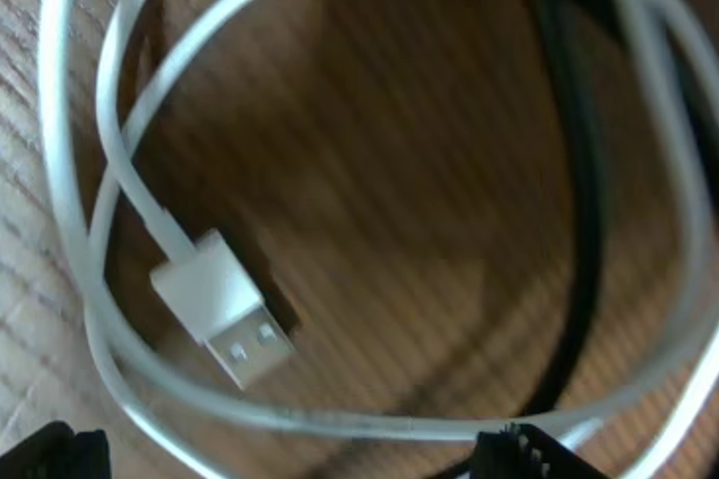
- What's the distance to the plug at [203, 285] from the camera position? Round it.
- 11cm
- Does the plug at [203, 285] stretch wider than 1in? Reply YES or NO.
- NO
